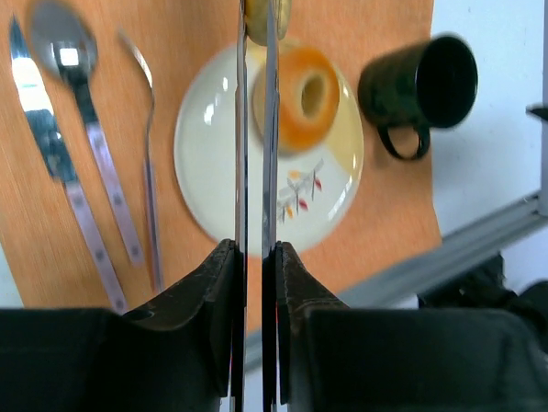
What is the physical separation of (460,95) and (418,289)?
0.27 meters

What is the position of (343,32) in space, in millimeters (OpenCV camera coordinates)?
(73, -180, 375)

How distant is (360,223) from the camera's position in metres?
0.43

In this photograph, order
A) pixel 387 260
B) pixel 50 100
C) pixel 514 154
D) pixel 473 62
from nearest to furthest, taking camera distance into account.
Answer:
1. pixel 50 100
2. pixel 473 62
3. pixel 387 260
4. pixel 514 154

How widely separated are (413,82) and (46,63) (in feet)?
0.98

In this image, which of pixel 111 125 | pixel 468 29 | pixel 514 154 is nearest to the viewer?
pixel 111 125

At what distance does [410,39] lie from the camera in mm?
412

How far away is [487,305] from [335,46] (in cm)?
41.1

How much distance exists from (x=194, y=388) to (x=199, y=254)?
0.871 ft

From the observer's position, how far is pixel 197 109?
30.9 cm

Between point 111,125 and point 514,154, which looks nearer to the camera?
point 111,125

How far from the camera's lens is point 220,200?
0.33 m

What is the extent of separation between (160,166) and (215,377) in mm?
236

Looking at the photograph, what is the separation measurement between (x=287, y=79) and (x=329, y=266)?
8.27 inches

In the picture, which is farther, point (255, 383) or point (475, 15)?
point (475, 15)

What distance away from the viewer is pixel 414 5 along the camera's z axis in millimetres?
401

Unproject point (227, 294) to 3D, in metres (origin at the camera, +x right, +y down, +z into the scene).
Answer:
(-0.015, 0.028, 0.112)

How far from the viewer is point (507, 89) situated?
21.61 inches

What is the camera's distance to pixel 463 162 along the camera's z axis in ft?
1.71

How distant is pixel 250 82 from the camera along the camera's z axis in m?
0.32

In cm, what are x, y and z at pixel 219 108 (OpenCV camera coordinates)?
(-4.8, -8.6, 31.9)

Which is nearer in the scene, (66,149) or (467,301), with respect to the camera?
(66,149)

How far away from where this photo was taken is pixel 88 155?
0.899 ft
